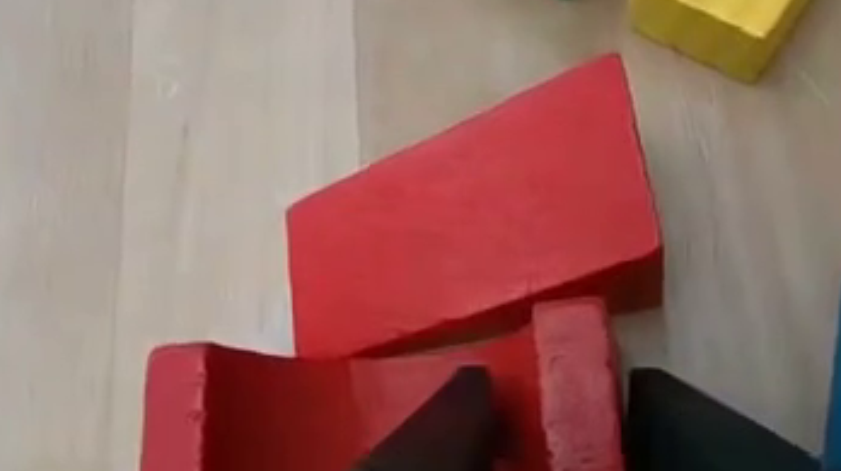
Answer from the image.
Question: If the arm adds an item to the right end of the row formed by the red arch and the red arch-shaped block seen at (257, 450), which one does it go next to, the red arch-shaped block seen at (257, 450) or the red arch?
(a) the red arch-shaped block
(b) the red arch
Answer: (b)

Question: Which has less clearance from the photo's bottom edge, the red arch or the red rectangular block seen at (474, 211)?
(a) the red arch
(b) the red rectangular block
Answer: (a)

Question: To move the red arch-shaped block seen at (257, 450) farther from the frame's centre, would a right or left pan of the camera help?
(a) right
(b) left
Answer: (a)

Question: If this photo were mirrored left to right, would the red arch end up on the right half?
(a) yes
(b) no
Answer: (b)

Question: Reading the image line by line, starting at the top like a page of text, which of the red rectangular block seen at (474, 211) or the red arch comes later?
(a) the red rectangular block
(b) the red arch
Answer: (b)

